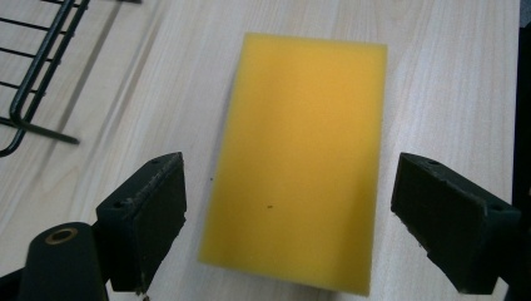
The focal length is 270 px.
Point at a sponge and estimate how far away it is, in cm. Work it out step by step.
Location: (289, 223)
Endpoints: (283, 279), (305, 39)
Apparent size = √((305 − 283)² + (279 − 39)²) = 241 px
Real size ≈ 10.7 cm
Depth = focal length × real size / apparent size = 270 × 10.7 / 241 = 12.0 cm
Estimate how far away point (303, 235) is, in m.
0.109
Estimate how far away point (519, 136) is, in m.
0.148
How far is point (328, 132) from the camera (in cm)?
11.8
